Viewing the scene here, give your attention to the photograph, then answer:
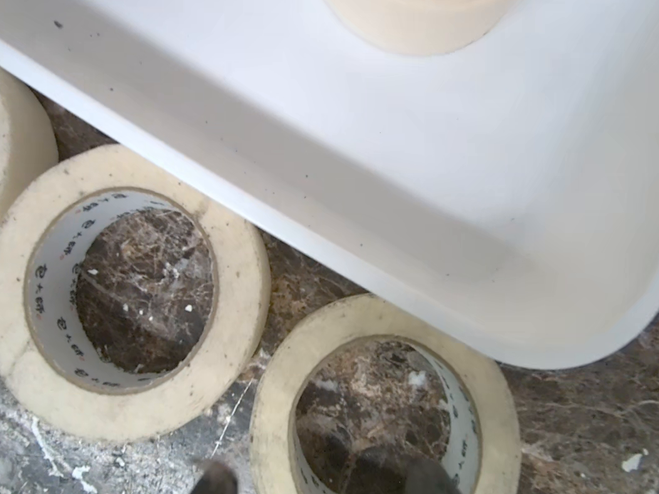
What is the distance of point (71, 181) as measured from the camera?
178mm

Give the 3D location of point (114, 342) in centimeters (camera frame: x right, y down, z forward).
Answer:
(-10.7, 4.4, 20.7)

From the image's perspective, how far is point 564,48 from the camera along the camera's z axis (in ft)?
0.759

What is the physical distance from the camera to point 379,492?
206mm

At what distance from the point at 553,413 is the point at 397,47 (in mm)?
190

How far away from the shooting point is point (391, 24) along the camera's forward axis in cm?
20.2

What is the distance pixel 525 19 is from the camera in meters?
0.232

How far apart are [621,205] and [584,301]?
0.154ft

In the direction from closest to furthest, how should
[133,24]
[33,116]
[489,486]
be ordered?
[489,486] < [33,116] < [133,24]

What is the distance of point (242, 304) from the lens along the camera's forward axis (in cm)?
17.6

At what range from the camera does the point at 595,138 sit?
0.733 ft

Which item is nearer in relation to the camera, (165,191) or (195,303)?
(165,191)

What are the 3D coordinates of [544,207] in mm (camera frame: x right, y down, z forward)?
(112, -19, 221)

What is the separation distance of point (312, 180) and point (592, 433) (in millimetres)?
184

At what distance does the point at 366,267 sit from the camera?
14.3 centimetres

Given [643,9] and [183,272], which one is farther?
[643,9]

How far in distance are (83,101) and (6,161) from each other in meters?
0.065

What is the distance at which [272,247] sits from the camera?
0.215 metres

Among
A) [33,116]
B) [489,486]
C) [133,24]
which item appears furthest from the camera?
[133,24]

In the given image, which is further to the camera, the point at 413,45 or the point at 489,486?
the point at 413,45

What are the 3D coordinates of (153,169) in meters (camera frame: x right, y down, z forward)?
(-0.076, -0.031, 0.180)

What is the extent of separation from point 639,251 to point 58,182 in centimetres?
23.4

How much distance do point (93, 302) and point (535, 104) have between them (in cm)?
24.9
